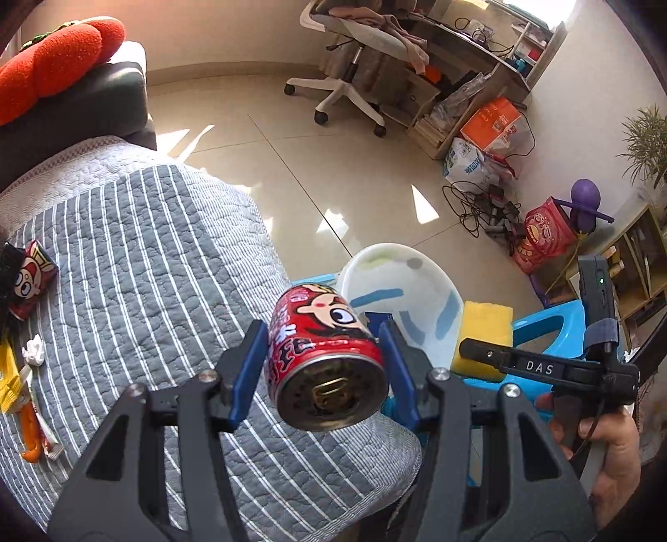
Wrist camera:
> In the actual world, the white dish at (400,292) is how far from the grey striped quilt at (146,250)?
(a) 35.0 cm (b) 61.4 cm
(a)
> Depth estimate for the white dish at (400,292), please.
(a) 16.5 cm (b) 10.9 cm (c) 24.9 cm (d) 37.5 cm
(d)
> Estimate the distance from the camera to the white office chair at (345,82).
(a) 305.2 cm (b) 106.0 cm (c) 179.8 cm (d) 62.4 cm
(b)
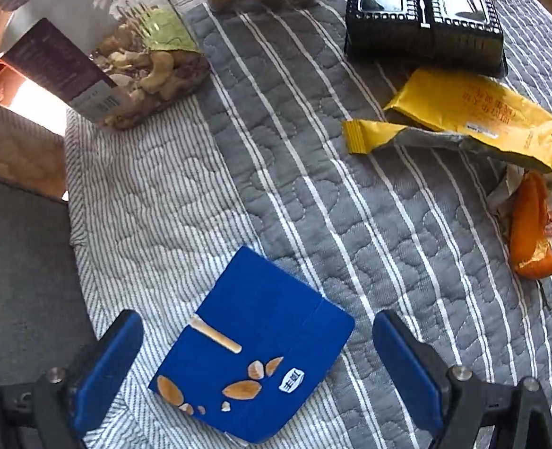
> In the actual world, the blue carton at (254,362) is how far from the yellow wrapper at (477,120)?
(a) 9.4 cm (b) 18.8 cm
(b)
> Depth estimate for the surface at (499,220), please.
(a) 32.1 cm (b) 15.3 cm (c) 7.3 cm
(b)
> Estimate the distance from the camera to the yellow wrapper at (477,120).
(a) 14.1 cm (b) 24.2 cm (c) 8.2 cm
(a)
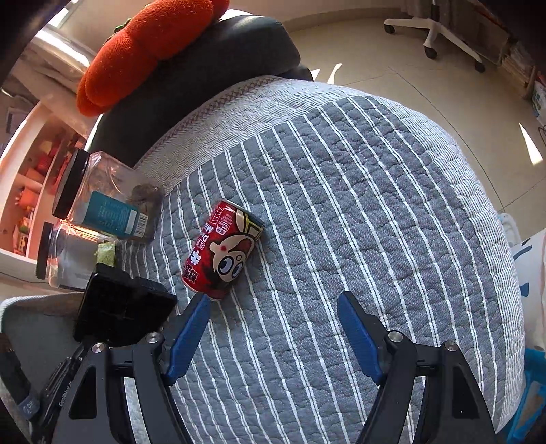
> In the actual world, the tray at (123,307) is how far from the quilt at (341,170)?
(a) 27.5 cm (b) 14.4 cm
(a)
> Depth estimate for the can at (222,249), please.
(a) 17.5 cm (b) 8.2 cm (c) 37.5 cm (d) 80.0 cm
(a)
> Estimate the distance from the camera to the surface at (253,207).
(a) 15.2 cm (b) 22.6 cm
(b)
